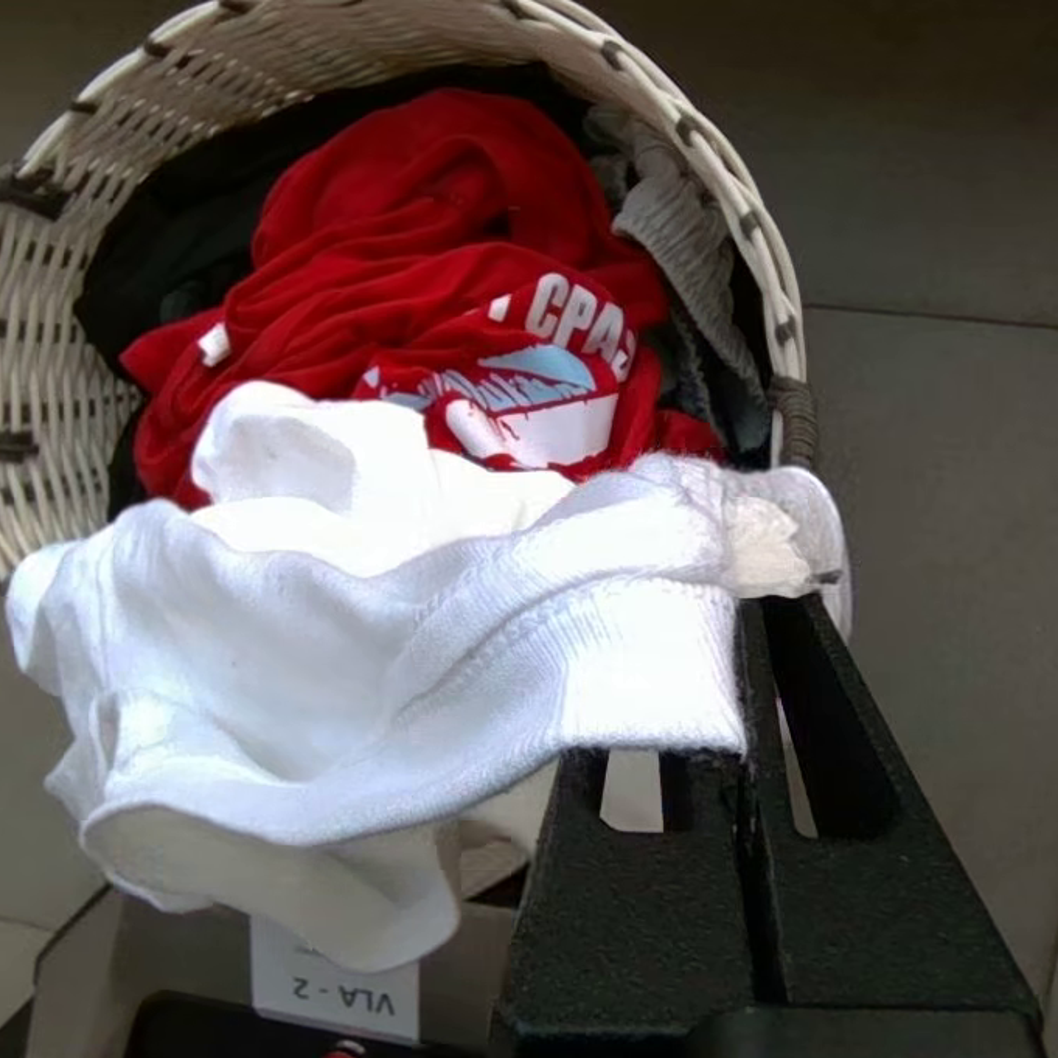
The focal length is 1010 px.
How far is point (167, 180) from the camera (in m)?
0.465
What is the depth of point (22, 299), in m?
0.458
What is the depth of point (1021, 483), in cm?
69.2
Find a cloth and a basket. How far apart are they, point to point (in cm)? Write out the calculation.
Cloth: at (448, 292), depth ≈ 39.7 cm
Basket: at (241, 56), depth ≈ 41.7 cm
Difference across the image ≈ 13.8 cm
Depth difference = 41.7 − 39.7 = 2.0 cm
Total distance = √(difference across the image² + depth difference²) = √(13.8² + 2.0²) = 13.9 cm
